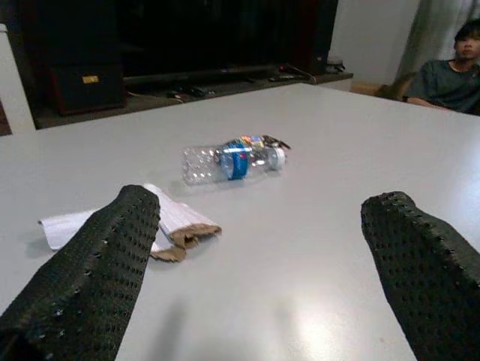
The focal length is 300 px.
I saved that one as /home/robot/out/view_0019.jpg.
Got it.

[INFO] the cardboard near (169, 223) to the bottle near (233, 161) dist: 13 centimeters.
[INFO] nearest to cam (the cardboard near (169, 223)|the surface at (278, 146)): The cardboard near (169, 223).
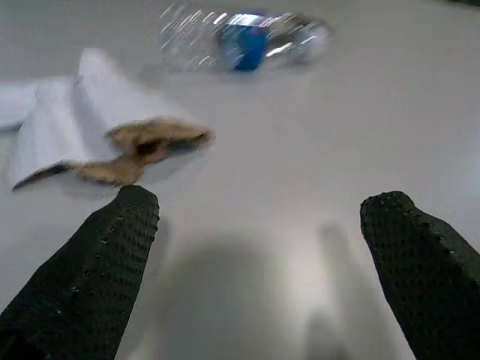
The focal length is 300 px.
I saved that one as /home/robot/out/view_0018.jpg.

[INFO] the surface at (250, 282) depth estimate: 12 centimeters.
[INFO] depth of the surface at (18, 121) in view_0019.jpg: 87 centimeters.
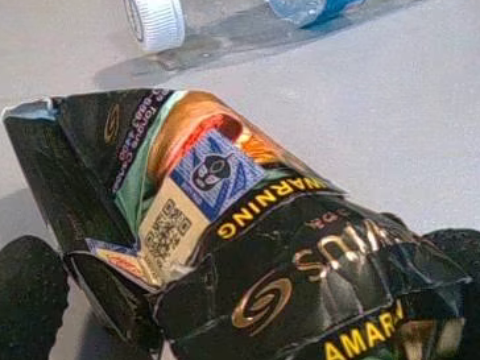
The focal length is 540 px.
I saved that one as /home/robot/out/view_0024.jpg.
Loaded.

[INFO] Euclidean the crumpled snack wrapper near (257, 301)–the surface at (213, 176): 3 centimeters.
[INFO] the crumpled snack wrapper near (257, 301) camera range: 7 centimeters.
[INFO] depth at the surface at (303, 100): 19 centimeters.
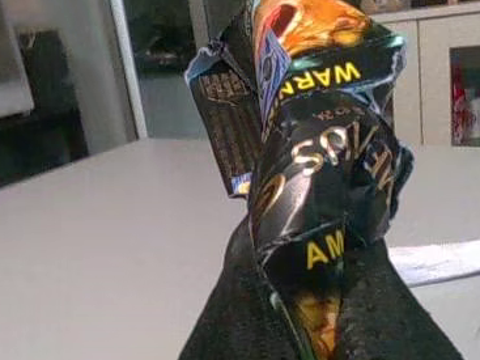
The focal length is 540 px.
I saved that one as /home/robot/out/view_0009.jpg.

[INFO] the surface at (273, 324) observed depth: 6 centimeters.
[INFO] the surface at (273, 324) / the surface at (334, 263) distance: 1 centimeter.
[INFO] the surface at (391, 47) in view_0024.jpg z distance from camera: 22 centimeters.
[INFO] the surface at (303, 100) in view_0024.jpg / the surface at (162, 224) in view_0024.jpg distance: 11 centimeters.
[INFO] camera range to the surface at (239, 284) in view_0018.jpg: 12 centimeters.
